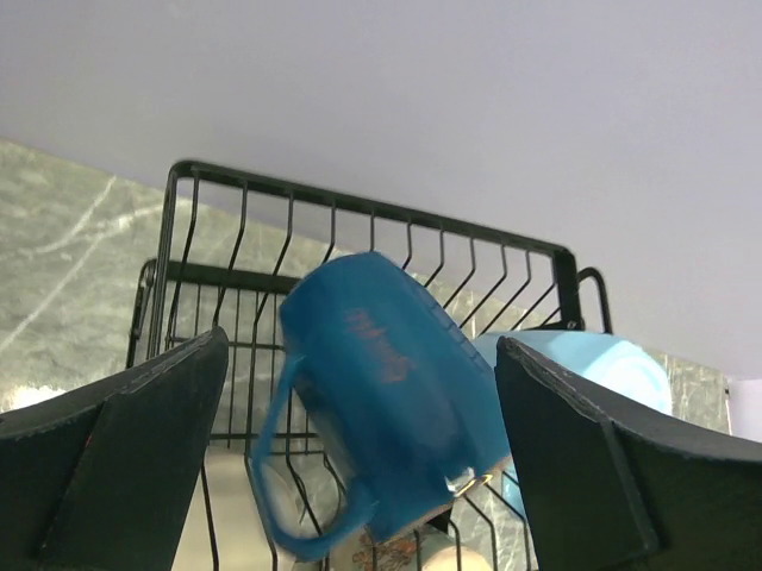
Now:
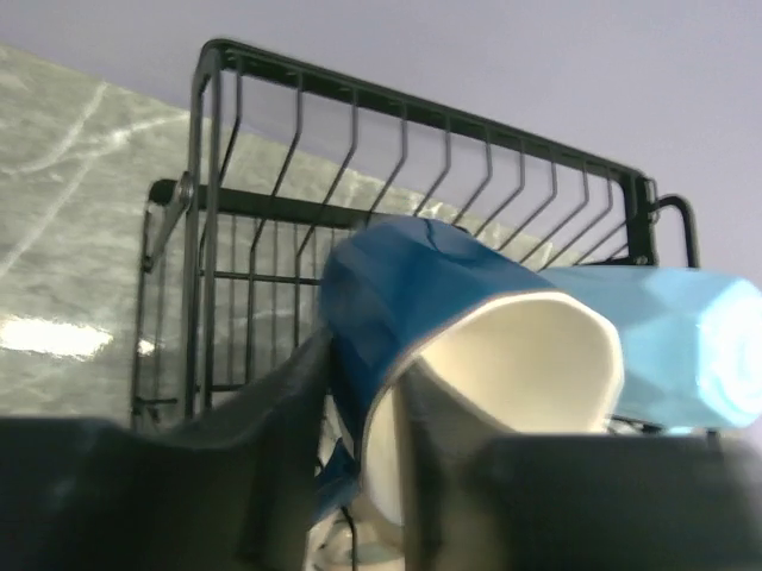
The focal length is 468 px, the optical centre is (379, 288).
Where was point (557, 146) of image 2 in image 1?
[480, 228]
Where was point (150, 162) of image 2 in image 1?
[148, 242]
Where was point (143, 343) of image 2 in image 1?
hidden
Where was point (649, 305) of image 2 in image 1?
hidden
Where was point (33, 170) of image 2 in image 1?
[46, 251]
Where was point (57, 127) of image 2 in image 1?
[70, 214]
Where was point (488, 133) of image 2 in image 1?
[415, 220]
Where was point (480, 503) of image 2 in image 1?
on the gripper
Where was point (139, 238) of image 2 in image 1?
[133, 309]
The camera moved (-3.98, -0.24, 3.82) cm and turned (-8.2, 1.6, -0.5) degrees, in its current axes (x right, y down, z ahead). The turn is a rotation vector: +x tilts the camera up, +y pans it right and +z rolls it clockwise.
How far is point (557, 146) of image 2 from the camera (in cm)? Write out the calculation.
Same point in image 1: (480, 228)
Lens distortion: small
With the camera's turn undone = (480, 228) rotated by (8.2, -1.6, 0.5) degrees = (470, 160)
Disparity in x = 470 - 557 = -87 px
Pixels from centre = 470 - 379 = 91 px
Depth = (focal length * move right - pixels from centre * move ahead) / disparity = (468 * (-3.98) - 91 * 3.82) / (-87) = (-1862.64 - 347.62) / (-87) = -2210.26 / (-87) = 25.4 cm
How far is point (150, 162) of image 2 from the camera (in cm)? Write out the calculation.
Same point in image 1: (148, 242)
Lens distortion: small
With the camera's turn undone = (148, 242) rotated by (8.2, -1.6, 0.5) degrees = (126, 170)
Disparity in x = 126 - 150 = -24 px
Pixels from centre = 126 - 379 = -253 px
Depth = (focal length * move right - pixels from centre * move ahead) / disparity = (468 * (-3.98) - (-253) * 3.82) / (-24) = (-1862.64 - (-966.46)) / (-24) = -896.18 / (-24) = 37.3 cm
